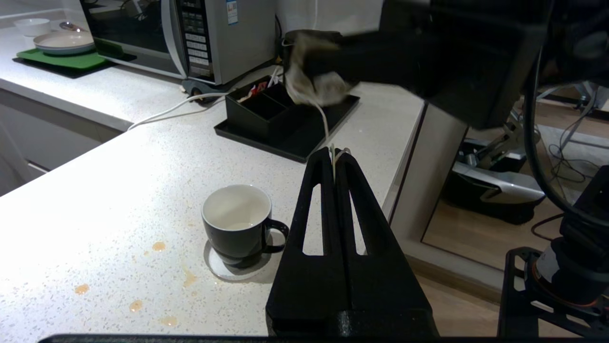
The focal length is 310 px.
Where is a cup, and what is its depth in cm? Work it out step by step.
Location: (235, 210)
Opposite edges: (225, 187), (260, 257)
Size in the image = sqrt((260 - 225)**2 + (257 - 187)**2) = 78 px
Real size ~ 11.0 cm
Distance from the camera = focal length * real size / size in the image = 310 * 11.0 / 78 = 43.7 cm
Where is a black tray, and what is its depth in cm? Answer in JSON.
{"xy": [297, 146], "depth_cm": 69.0}
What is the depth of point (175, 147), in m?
0.672
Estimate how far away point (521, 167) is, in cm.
199.3
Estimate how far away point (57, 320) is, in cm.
37.4
